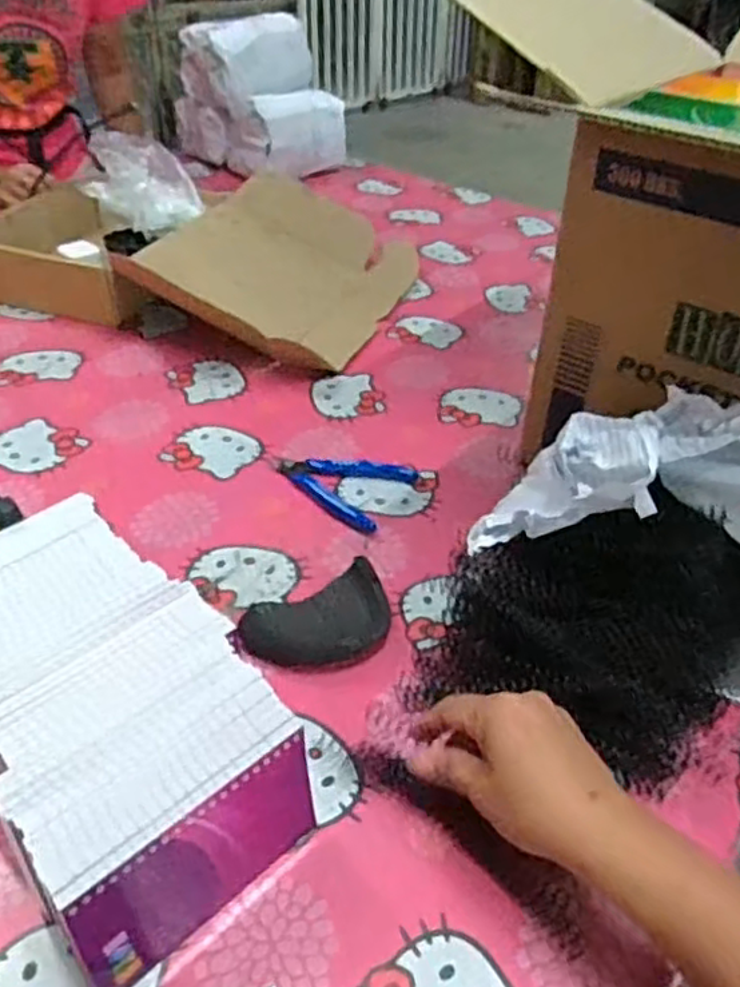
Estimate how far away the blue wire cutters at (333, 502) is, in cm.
70.3
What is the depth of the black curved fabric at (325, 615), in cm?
55.5
